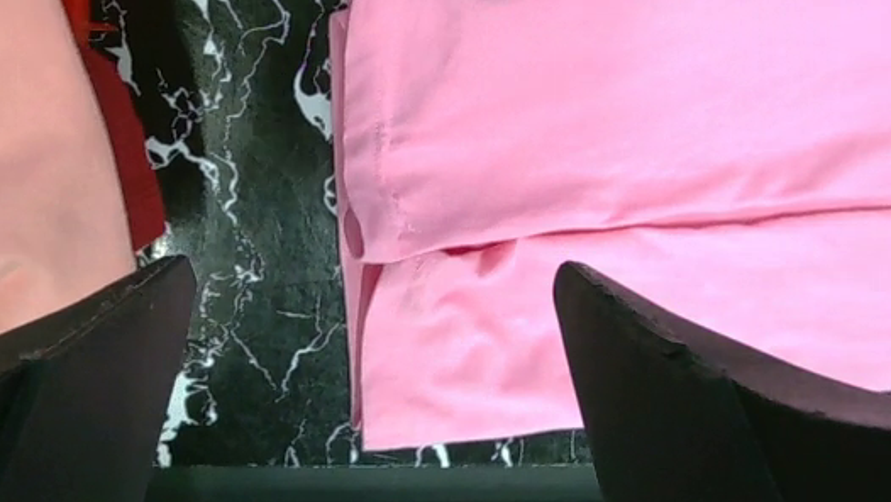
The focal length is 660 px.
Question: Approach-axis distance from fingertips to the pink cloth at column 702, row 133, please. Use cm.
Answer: 14.3 cm

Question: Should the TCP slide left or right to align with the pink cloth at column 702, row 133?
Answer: Right

